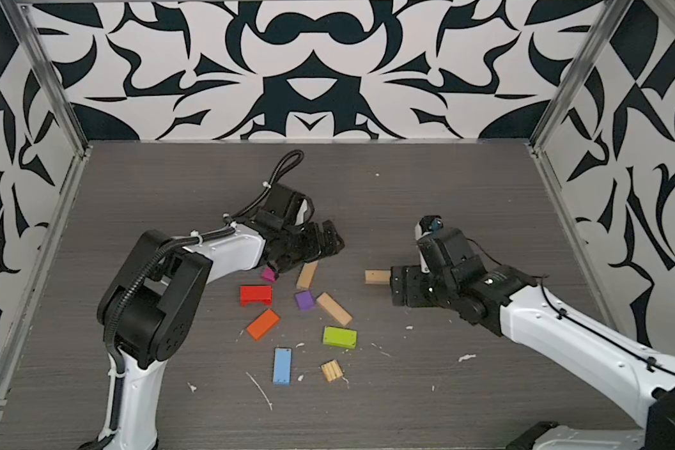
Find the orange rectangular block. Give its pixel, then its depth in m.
(268, 319), 0.922 m
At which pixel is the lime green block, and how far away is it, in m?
(335, 336), 0.900 m
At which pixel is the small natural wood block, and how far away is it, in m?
(332, 370), 0.860 m
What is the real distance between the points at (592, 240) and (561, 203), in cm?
12.4
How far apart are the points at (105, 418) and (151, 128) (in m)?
0.791
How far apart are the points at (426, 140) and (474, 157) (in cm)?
13.0
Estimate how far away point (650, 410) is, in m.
0.426
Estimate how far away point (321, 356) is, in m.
0.883
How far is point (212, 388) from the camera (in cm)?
85.4
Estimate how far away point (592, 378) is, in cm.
50.4
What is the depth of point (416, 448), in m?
0.789
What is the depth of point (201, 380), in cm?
86.2
